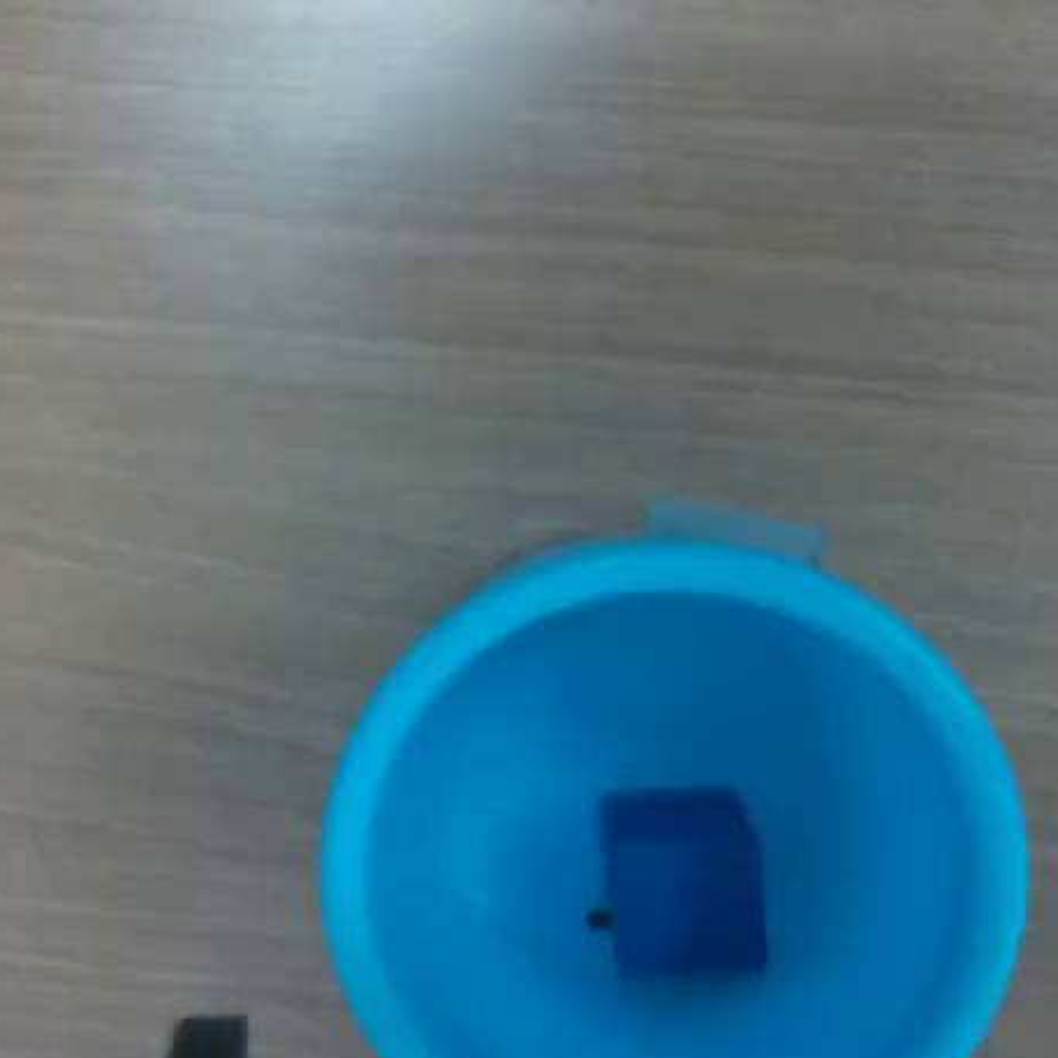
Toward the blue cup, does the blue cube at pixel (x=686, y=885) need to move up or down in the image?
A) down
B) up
B
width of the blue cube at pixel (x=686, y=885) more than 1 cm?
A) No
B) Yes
B
